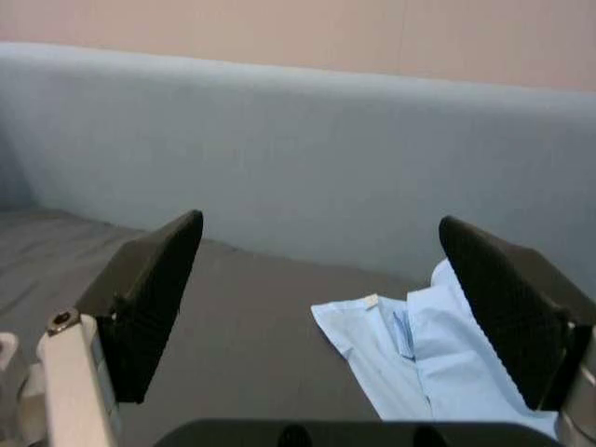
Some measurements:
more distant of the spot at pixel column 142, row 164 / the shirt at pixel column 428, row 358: The spot at pixel column 142, row 164
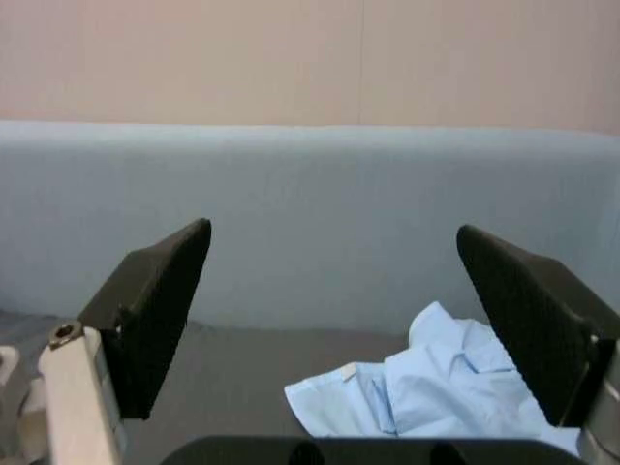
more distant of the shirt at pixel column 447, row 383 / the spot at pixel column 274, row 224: The spot at pixel column 274, row 224
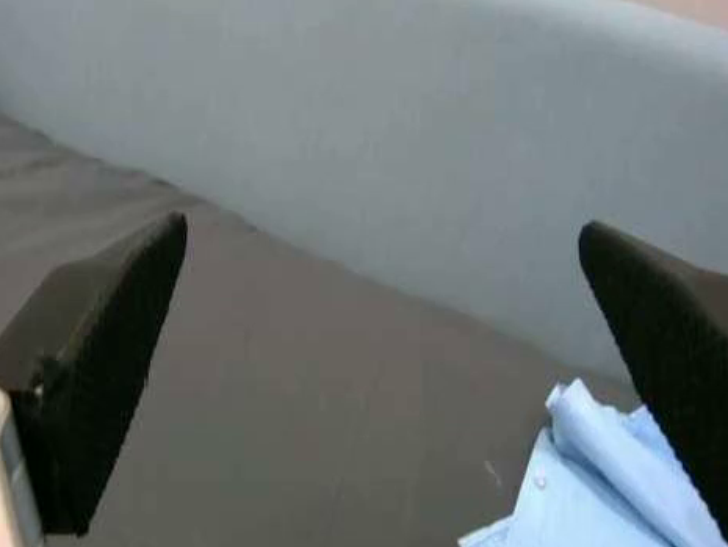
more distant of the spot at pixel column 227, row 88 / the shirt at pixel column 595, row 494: The spot at pixel column 227, row 88
